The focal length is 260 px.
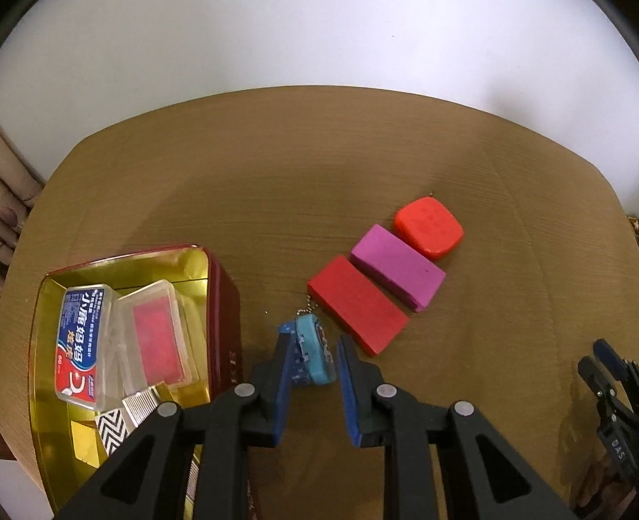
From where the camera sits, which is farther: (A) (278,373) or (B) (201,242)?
(B) (201,242)

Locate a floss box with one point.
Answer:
(82, 342)

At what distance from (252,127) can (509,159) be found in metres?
0.30

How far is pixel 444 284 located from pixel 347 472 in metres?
0.14

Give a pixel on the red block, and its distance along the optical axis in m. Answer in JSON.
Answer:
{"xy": [356, 303], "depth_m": 0.148}

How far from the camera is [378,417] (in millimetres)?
68

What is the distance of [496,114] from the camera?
0.29m

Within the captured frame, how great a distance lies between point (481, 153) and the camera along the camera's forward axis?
0.23m

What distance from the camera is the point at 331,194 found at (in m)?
0.20

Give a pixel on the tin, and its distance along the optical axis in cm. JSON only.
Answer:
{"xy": [222, 301], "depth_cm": 12.8}

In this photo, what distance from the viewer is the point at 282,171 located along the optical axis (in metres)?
0.22

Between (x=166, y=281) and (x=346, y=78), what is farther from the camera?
(x=346, y=78)

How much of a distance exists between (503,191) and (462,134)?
0.296ft

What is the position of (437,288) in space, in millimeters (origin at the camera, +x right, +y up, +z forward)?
(75, -18, 151)

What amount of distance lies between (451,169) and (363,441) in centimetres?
23.8

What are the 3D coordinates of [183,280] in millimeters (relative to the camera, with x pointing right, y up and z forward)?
(-96, -14, 164)

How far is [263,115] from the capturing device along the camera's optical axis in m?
0.26

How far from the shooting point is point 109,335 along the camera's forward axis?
0.13 metres

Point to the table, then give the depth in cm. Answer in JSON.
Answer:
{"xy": [402, 171], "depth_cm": 21.3}

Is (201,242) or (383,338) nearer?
(383,338)

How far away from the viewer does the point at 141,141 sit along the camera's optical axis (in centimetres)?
26.8

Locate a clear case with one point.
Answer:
(151, 339)

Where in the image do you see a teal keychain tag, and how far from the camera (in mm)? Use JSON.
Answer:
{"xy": [314, 352], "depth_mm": 125}
